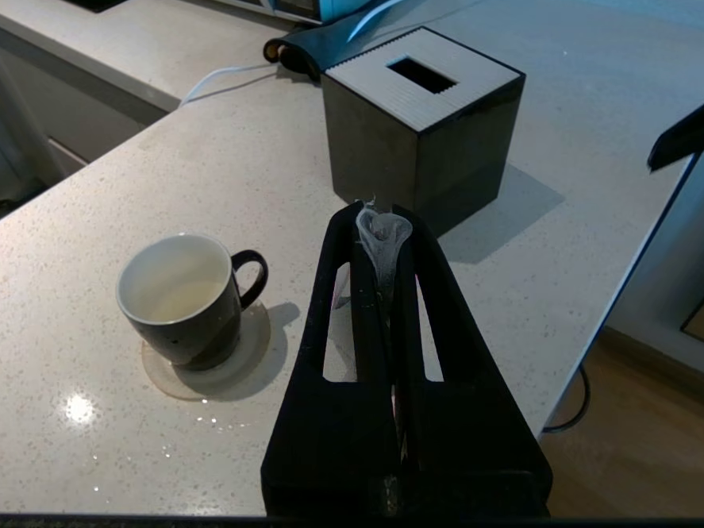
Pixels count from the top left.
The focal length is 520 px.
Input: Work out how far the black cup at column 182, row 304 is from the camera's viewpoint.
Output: Approximately 41.4 centimetres
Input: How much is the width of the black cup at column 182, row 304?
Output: Approximately 10.0 centimetres
